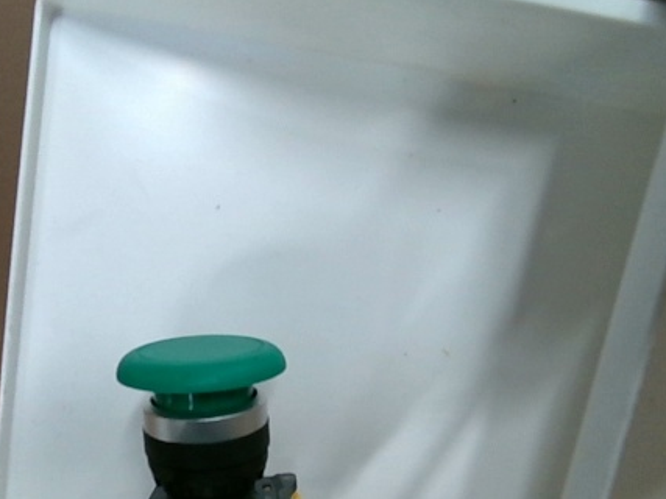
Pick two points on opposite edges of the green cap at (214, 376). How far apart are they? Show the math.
True size ≈ 3.5 cm
Edges: (117, 376), (275, 376)
Size in pixels = 275 − 117 = 158 px
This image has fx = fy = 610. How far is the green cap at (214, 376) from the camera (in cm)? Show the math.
Distance from the camera = focal length × true size ÷ size in pixels = 610 × 3.5 ÷ 158 = 13.5 cm
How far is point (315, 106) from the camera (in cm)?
17.8
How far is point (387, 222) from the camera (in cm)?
18.7
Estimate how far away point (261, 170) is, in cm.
18.2
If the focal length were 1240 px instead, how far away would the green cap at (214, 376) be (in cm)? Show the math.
Distance from the camera = focal length × true size ÷ size in pixels = 1240 × 3.5 ÷ 158 = 27.5 cm
